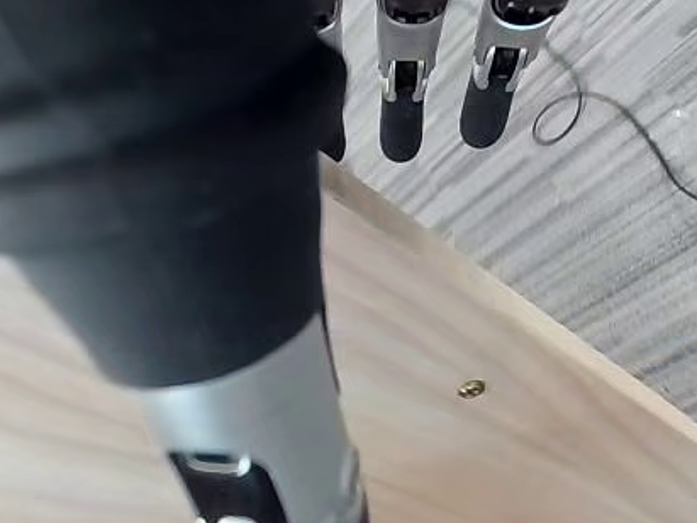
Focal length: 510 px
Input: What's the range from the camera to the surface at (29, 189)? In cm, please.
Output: Approximately 4.5 cm.
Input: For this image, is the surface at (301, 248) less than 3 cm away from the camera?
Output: No.
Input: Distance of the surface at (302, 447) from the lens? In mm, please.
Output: Approximately 67 mm.
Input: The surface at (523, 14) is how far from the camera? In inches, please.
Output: Approximately 5.0 in.
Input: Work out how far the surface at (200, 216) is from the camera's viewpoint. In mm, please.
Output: Approximately 48 mm.
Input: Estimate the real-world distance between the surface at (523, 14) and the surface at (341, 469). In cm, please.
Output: Approximately 11.4 cm.
